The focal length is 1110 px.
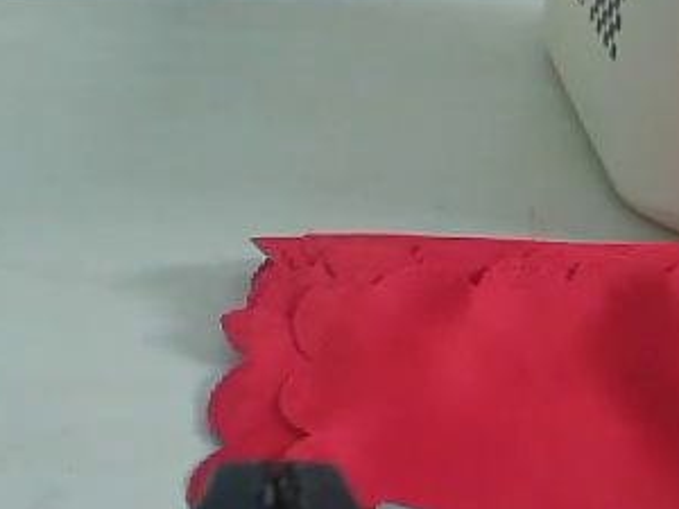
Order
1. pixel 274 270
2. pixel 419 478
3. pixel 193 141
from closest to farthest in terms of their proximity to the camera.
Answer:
pixel 419 478, pixel 274 270, pixel 193 141

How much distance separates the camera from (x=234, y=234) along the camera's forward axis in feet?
1.532

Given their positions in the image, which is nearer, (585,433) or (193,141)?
(585,433)

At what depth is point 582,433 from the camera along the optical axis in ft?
1.214

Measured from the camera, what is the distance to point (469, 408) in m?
0.376

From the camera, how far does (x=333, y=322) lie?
410mm

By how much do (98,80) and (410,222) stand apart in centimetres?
20.1

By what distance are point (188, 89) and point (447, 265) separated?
0.203 meters

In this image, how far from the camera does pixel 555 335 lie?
411 mm

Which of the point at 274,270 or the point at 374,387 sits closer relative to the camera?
the point at 374,387

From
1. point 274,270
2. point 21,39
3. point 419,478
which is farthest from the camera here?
point 21,39

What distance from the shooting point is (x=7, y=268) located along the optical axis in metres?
0.442

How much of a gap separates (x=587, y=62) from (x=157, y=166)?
0.204 m

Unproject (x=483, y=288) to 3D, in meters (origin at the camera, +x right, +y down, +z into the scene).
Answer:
(0.055, 0.013, 0.430)

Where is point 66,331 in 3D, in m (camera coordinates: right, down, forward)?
(-0.102, 0.029, 0.411)

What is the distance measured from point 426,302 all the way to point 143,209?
13.7 cm

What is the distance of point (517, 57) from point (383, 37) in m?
0.076

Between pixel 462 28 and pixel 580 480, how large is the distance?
35.3cm

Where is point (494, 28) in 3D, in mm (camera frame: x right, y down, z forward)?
(88, -129, 642)

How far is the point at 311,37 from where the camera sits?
2.070ft

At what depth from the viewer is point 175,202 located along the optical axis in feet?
1.596

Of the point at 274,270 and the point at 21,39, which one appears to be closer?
the point at 274,270

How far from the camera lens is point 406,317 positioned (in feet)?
1.354
